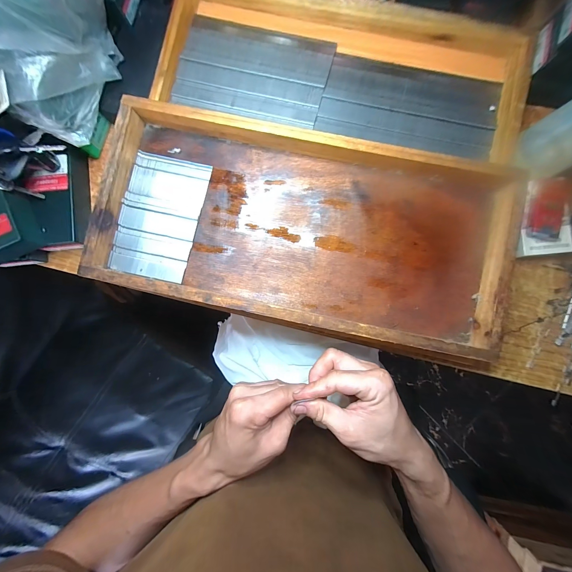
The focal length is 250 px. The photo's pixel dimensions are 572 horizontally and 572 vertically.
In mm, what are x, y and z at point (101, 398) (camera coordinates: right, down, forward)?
(-477, 290, 650)

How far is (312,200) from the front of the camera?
28.7cm

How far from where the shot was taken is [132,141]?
281 millimetres

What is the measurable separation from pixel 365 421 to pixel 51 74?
0.446 m

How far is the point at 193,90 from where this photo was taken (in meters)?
0.322

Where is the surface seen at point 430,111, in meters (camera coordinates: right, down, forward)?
(0.182, -0.219, 0.316)

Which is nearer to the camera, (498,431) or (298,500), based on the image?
(298,500)

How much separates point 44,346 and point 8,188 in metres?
0.570

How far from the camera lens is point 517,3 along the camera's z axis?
0.998 feet

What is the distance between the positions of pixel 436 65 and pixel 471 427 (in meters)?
1.228

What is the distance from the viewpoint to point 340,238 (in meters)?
0.282

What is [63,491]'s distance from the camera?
0.657m

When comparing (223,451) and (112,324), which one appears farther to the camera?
(112,324)

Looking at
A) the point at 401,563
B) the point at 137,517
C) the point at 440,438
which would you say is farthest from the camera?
the point at 440,438

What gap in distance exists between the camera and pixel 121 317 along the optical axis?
683 millimetres

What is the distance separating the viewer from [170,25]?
30.1 cm

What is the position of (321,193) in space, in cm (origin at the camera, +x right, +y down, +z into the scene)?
(4.0, -10.6, 28.7)

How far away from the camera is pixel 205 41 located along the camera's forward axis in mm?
326

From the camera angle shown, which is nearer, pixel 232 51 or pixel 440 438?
pixel 232 51

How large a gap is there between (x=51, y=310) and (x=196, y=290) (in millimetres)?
633

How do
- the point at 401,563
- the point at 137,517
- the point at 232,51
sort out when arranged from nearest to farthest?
the point at 401,563, the point at 137,517, the point at 232,51

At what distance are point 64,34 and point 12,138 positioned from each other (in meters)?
0.114

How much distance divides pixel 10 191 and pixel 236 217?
24.5 centimetres
